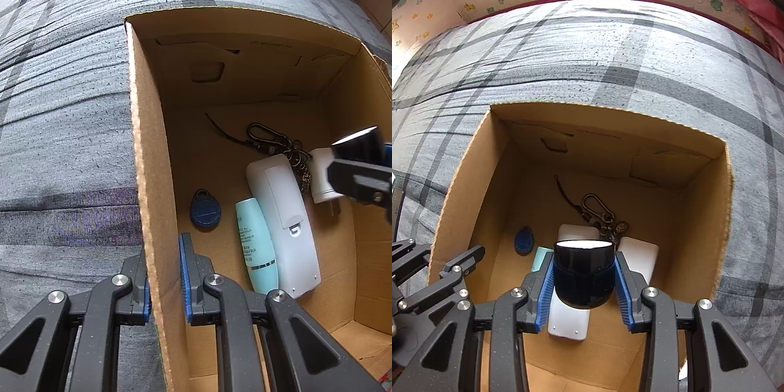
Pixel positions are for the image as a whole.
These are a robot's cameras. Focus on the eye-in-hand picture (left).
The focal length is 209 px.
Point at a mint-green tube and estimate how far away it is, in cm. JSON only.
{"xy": [255, 245], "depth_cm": 15.1}
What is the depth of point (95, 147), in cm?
20.2
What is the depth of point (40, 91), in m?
0.23
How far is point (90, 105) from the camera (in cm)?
21.3
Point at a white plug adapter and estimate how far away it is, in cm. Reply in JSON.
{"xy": [321, 176], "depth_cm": 15.6}
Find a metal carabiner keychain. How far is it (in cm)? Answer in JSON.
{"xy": [266, 140], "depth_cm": 18.6}
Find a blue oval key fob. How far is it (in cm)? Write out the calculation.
Position in the image: (204, 211)
Edge pixels: (204, 189), (204, 231)
Apparent size = 231 − 189 = 42 px
True size ≈ 3.7 cm
Depth = focal length × true size ÷ apparent size = 209 × 3.7 ÷ 42 = 18.4 cm
